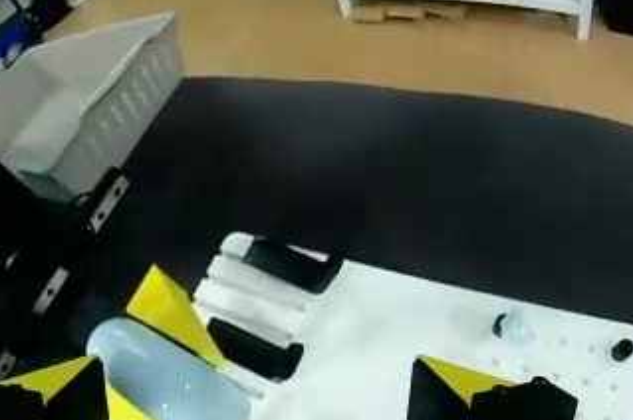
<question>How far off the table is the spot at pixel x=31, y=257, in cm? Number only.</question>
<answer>12.8</answer>
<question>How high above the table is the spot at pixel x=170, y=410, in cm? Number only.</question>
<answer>13.3</answer>
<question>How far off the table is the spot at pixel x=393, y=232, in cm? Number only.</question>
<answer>0.0</answer>
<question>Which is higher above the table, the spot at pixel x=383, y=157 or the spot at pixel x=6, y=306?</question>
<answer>spot at pixel x=6, y=306</answer>
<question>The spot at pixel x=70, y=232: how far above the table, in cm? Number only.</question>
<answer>12.5</answer>
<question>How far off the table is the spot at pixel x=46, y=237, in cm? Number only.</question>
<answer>12.8</answer>
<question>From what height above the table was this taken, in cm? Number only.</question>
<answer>24.3</answer>
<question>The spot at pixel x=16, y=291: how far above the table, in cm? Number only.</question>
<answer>12.7</answer>
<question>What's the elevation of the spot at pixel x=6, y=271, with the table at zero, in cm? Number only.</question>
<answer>13.2</answer>
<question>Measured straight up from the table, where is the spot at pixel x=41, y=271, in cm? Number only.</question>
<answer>12.4</answer>
